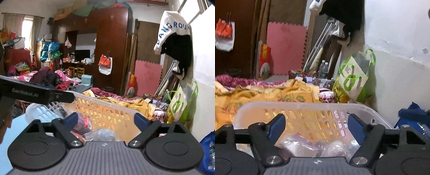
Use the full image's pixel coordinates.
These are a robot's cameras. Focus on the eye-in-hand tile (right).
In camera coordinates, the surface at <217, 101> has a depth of 79.4 centimeters.
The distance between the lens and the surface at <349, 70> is 102.9 centimeters.
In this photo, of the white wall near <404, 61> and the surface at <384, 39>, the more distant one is the surface at <384, 39>.
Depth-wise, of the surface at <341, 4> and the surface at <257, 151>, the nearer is the surface at <257, 151>.
